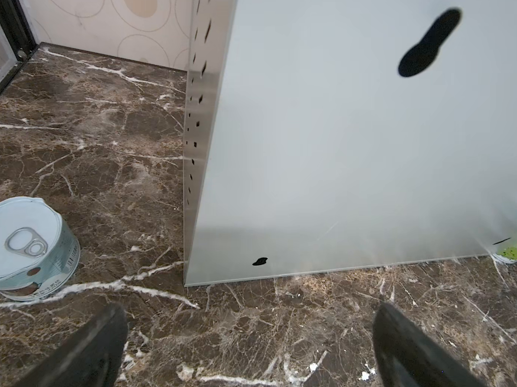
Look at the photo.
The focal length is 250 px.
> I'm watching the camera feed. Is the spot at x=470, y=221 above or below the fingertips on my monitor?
above
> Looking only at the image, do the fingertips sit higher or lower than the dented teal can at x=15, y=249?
lower
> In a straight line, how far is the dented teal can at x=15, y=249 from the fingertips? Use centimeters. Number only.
23.5
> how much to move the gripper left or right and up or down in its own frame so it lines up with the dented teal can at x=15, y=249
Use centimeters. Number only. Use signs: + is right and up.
(-19.9, -6.2)
